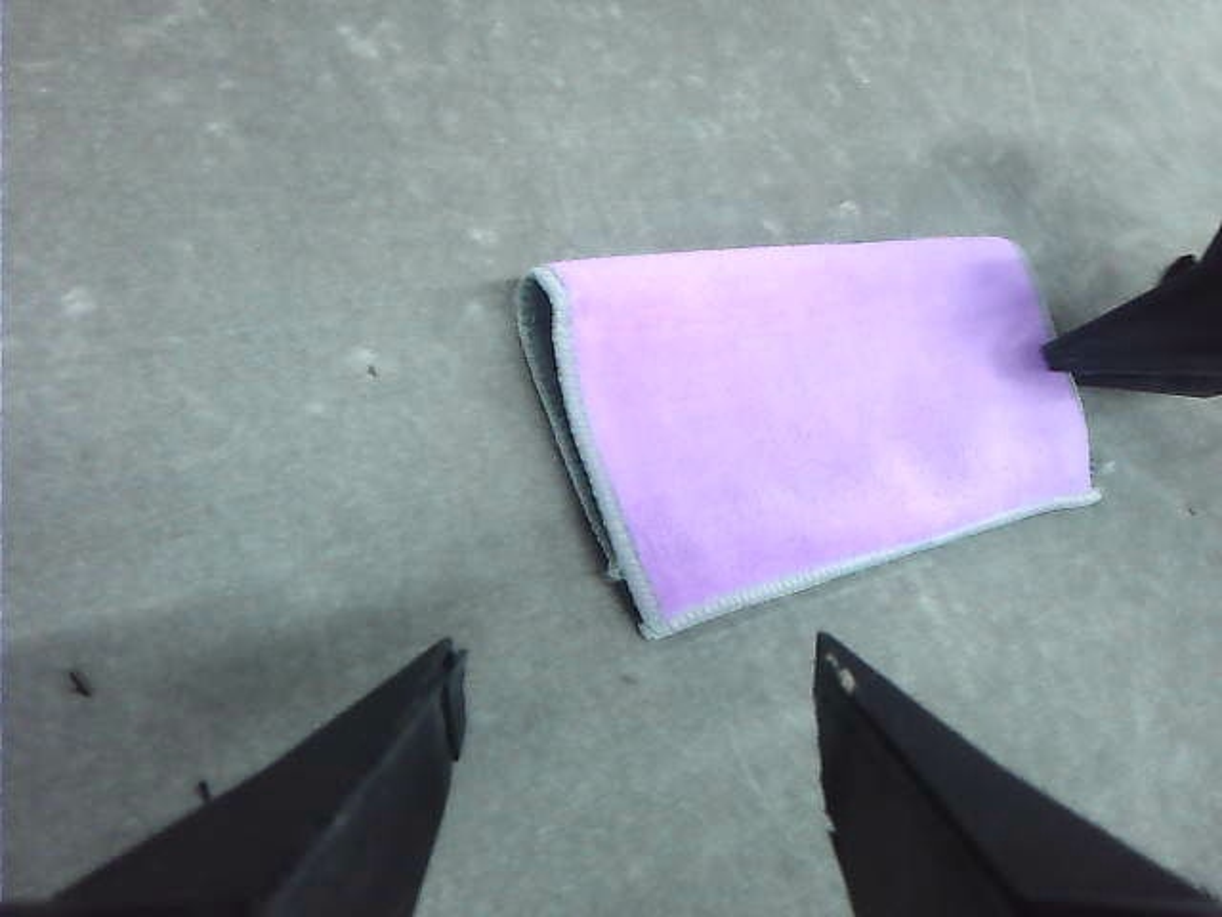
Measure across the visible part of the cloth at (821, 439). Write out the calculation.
True size ≈ 12.8 cm
Edge pixels: (761, 247), (861, 567)
Size in the image = √((861 − 761)² + (567 − 247)²) = 335 px
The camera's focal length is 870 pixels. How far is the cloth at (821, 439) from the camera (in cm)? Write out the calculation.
Distance from the camera = focal length × true size / size in the image = 870 × 12.8 / 335 = 33.2 cm
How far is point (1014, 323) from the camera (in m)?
0.387
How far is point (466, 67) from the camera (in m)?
0.342
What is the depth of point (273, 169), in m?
0.289
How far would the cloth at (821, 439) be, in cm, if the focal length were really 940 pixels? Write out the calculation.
Distance from the camera = focal length × true size / size in the image = 940 × 12.8 / 335 = 35.9 cm
